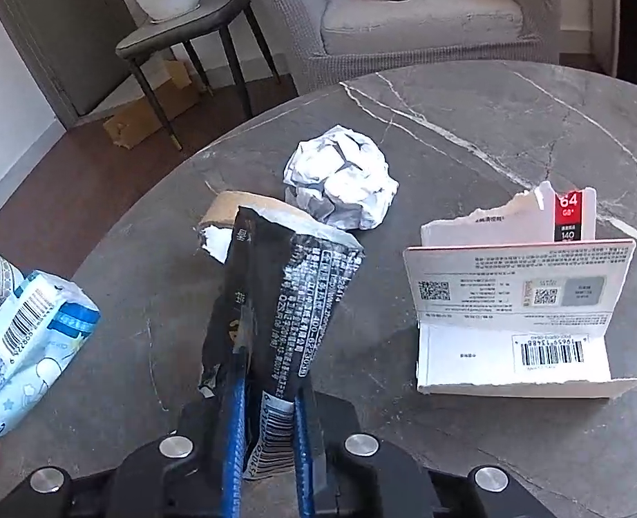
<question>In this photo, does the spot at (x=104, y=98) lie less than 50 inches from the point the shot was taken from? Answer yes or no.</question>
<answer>no</answer>
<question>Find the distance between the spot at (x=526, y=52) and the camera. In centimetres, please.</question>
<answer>From the lens, the spot at (x=526, y=52) is about 81.7 centimetres away.</answer>
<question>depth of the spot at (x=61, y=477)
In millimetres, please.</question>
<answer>The camera sees the spot at (x=61, y=477) at a depth of 62 millimetres.</answer>
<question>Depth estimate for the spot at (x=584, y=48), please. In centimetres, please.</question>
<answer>The spot at (x=584, y=48) has a depth from the camera of 123.7 centimetres.</answer>
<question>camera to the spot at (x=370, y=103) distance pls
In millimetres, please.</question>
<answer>In this image, the depth of the spot at (x=370, y=103) is roughly 274 millimetres.</answer>
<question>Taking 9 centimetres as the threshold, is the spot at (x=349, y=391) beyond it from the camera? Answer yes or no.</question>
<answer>yes</answer>
